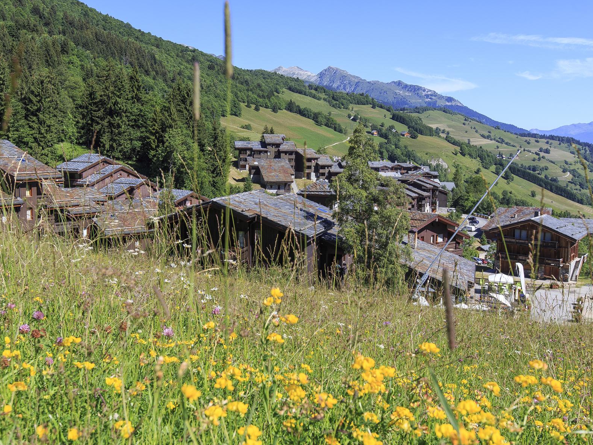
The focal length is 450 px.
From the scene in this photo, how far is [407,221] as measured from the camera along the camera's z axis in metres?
18.0

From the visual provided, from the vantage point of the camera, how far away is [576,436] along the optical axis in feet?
6.78

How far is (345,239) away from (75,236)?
12109 millimetres

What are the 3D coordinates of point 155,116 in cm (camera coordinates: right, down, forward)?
(-1702, -1280, 5292)

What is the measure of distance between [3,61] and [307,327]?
210ft

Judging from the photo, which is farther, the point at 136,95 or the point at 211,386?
the point at 136,95

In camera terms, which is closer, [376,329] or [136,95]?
[376,329]

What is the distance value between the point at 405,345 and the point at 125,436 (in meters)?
2.22

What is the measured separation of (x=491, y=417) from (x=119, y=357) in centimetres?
160

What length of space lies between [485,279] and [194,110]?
8602 mm

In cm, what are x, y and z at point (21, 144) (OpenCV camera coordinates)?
(-2797, -796, 4425)

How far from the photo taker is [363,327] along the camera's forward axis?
311 cm

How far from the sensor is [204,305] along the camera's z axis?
3207mm

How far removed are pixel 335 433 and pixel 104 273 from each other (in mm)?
1226

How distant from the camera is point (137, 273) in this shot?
10.8ft

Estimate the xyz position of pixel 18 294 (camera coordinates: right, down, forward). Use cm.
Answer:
(-154, 40, 242)

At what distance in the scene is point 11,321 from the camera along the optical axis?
2.32 metres

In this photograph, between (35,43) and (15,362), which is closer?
(15,362)

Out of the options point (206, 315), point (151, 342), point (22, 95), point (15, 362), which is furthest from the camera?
point (22, 95)

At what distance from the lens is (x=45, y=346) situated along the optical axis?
206cm

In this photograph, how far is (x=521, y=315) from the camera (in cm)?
542

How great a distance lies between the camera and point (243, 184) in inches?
2662

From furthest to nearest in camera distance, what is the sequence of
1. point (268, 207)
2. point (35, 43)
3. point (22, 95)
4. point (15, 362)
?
point (35, 43)
point (22, 95)
point (268, 207)
point (15, 362)
